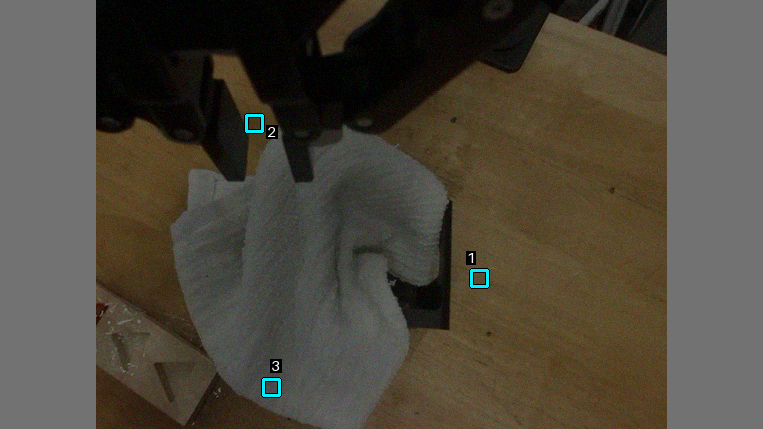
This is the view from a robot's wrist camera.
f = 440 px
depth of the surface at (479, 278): 15.3 in
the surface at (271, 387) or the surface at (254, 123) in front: the surface at (271, 387)
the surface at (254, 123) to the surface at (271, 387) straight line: 11.0 in
